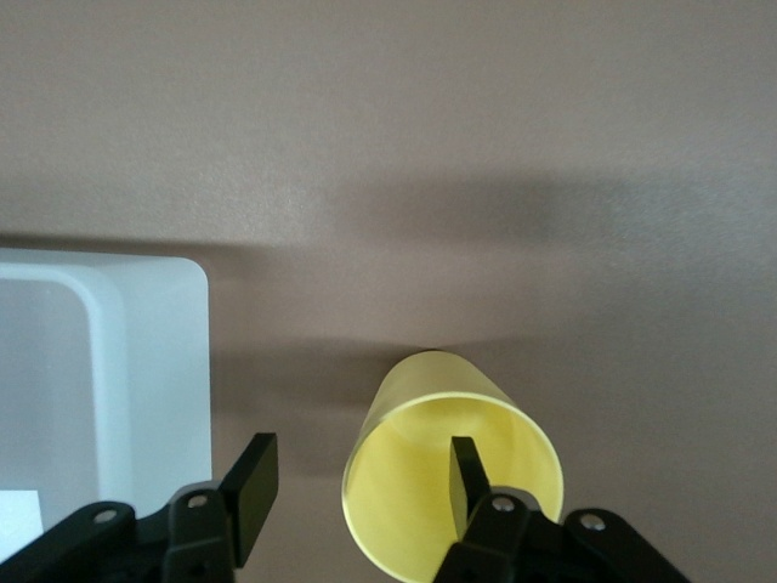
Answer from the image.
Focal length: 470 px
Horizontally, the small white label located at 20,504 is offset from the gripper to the left.
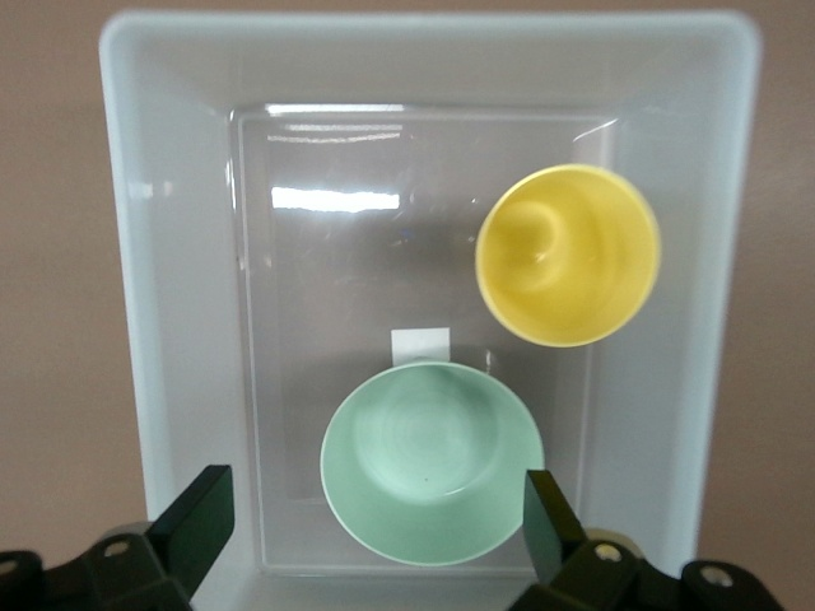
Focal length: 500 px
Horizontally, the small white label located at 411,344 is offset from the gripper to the right.
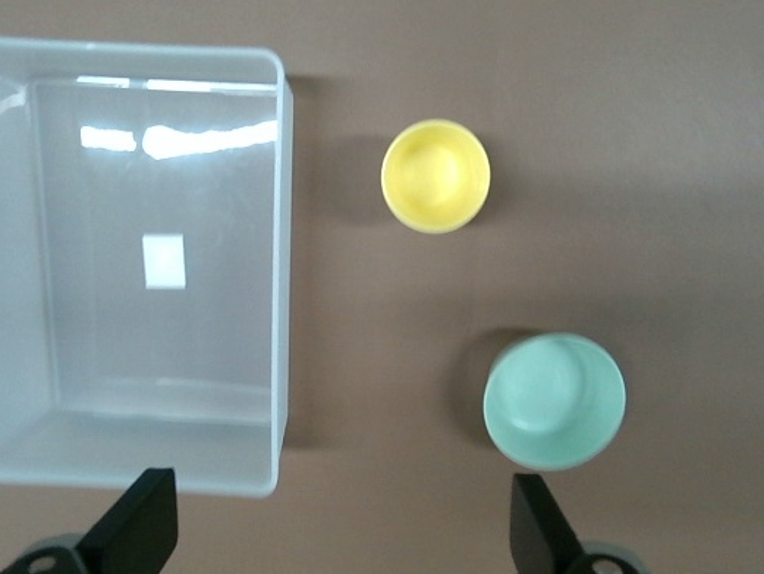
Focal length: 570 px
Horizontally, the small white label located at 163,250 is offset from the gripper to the left.
